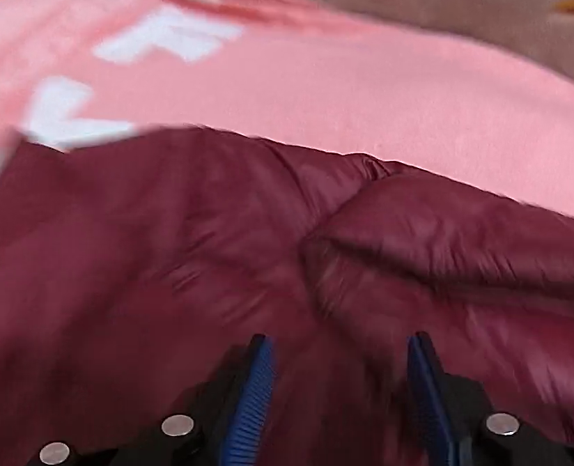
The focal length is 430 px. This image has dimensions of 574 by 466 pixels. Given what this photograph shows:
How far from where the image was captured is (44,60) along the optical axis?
0.836 ft

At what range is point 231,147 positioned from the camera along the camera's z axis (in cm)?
19.6

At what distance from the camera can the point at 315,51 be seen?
29.1cm

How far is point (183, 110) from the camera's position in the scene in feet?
0.792

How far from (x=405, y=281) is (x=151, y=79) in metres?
0.205

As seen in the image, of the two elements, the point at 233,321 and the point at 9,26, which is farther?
the point at 9,26

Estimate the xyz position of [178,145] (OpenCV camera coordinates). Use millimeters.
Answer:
(-51, -40, 192)

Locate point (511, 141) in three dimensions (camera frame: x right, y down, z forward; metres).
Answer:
(0.137, -0.057, 0.233)

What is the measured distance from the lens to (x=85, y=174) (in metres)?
0.173

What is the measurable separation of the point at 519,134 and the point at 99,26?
316 mm

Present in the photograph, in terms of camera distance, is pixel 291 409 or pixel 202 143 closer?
pixel 291 409

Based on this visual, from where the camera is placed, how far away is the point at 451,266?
15.4cm

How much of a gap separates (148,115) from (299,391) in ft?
0.597

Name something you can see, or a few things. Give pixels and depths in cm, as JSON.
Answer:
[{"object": "pink sheet", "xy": [409, 86], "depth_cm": 25.9}]

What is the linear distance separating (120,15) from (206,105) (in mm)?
145

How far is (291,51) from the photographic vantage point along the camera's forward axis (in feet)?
0.949

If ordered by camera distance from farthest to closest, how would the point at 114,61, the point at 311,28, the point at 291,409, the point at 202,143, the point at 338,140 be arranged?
the point at 311,28 → the point at 114,61 → the point at 338,140 → the point at 202,143 → the point at 291,409

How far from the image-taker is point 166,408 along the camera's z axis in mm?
119
